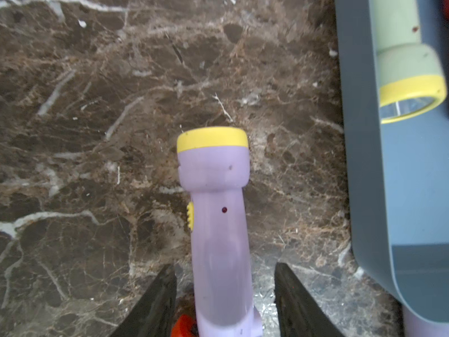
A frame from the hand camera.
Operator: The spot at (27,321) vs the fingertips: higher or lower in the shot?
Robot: Lower.
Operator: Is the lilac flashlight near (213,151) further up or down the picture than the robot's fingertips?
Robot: Up.
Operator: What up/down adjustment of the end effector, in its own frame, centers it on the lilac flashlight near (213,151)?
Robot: 5.1 cm up.
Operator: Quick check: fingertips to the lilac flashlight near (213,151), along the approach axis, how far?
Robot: 2.9 cm.
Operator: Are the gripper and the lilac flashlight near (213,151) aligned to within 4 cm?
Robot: No.
